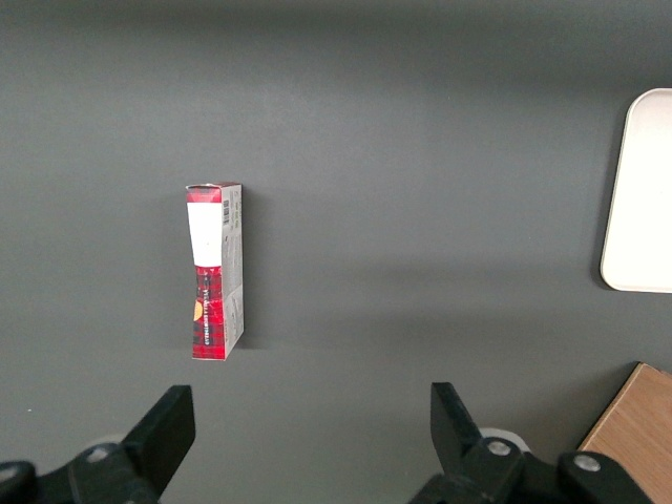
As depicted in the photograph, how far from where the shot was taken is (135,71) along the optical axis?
50.2cm

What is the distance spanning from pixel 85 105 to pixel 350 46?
0.340m

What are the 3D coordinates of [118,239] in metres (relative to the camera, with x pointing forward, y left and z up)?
(0.543, 0.296, 0.024)

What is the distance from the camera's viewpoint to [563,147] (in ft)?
1.704

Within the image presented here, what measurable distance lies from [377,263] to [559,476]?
1.508 ft

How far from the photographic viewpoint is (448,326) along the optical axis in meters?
0.567

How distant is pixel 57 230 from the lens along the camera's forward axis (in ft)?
1.770

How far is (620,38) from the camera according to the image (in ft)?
1.620

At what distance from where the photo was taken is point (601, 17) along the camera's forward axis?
0.489 metres

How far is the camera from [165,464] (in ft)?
0.392

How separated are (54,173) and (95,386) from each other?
0.991 feet

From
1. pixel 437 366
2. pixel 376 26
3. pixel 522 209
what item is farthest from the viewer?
pixel 437 366

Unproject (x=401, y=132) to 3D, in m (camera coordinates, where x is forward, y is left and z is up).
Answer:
(0.516, -0.080, 0.158)

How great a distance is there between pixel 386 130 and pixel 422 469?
0.503 m

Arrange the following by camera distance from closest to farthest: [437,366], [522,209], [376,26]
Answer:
[376,26] < [522,209] < [437,366]

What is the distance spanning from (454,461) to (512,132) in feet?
1.631

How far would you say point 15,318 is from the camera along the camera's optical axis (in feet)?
1.848

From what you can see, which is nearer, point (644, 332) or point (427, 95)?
point (427, 95)

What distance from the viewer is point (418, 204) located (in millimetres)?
534

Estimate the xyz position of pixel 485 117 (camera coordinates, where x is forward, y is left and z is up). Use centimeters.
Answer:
(51.2, -18.5, 17.7)

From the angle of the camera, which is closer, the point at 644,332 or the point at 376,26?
the point at 376,26

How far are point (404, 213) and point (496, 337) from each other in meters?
0.219

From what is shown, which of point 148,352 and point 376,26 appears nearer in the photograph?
point 376,26
